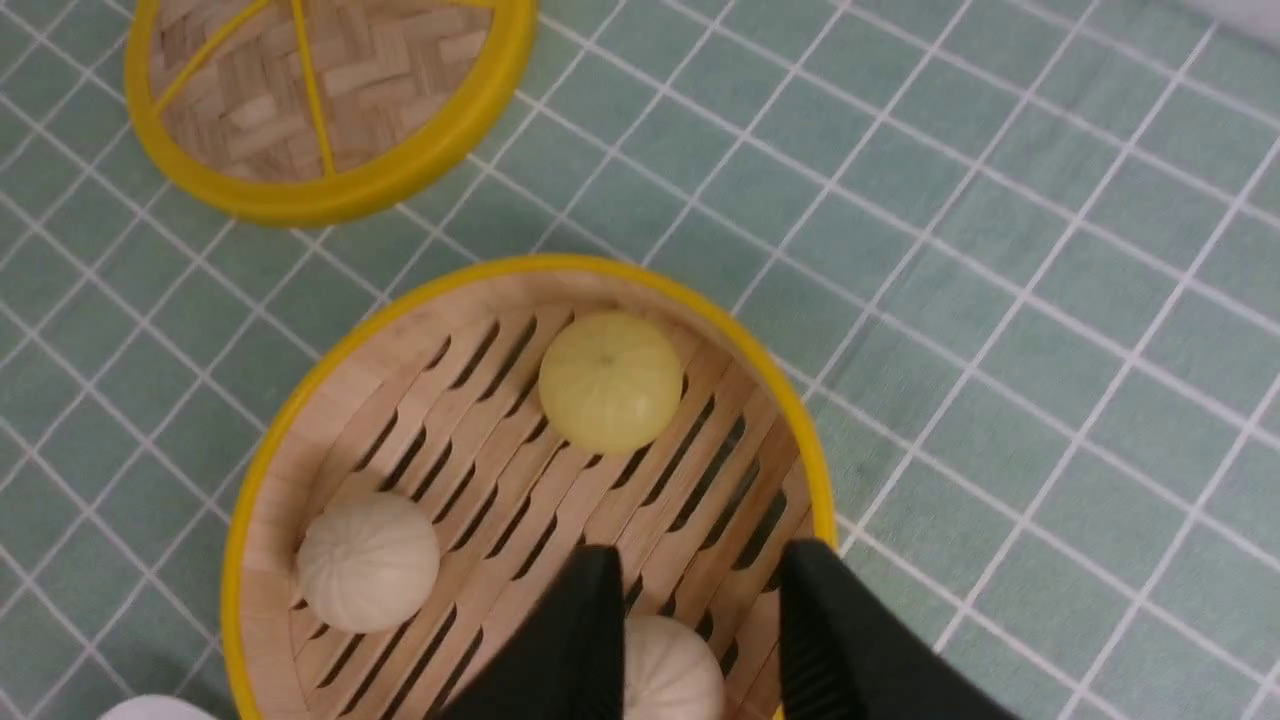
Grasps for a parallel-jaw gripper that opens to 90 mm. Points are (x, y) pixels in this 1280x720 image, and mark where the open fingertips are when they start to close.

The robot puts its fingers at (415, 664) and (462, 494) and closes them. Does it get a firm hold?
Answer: No

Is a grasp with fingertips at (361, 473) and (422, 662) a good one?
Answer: Yes

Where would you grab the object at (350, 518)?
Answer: [[348, 661], [418, 474]]

